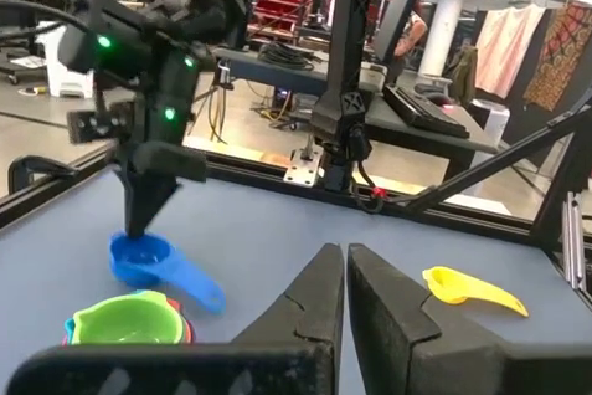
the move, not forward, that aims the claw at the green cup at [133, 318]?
left 5.7 in, down 5.6 in
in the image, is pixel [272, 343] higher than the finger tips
no
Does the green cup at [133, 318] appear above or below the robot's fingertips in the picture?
below
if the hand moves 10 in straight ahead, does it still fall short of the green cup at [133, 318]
no
